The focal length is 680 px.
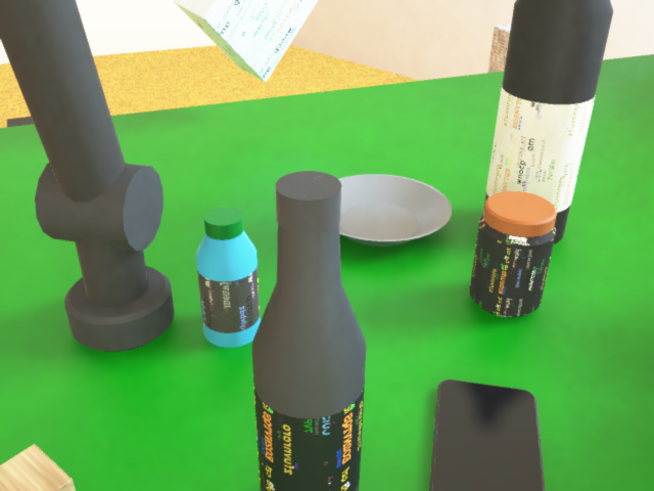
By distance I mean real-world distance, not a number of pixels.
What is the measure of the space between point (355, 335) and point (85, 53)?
0.851 feet

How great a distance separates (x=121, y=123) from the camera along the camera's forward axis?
993 mm

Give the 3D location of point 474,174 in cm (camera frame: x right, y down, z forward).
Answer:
(18.7, -9.0, 85.7)

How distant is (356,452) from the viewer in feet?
1.23

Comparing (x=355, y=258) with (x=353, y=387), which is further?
(x=355, y=258)

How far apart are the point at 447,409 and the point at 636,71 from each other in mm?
990

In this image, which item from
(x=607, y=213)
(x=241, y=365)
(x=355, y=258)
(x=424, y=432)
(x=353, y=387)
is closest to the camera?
(x=353, y=387)

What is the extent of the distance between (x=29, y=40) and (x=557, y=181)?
486 mm

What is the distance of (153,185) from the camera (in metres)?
0.54

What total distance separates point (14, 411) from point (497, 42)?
2.06m

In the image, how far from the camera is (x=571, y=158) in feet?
2.16

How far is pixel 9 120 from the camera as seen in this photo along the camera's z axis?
2.53 metres

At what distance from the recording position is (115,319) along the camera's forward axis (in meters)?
0.54

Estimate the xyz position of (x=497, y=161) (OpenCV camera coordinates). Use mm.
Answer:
(173, -86, 689)

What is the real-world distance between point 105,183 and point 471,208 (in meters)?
0.43

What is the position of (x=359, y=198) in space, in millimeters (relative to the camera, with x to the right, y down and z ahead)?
(37, -54, 780)

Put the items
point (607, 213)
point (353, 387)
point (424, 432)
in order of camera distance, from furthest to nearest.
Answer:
point (607, 213) > point (424, 432) > point (353, 387)

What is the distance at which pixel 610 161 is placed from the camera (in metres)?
0.90

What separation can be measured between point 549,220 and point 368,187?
272 mm

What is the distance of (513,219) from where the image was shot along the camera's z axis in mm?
554

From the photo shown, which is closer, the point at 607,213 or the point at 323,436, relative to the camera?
the point at 323,436

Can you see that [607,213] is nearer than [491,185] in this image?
No

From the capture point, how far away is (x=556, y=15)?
1.928 ft
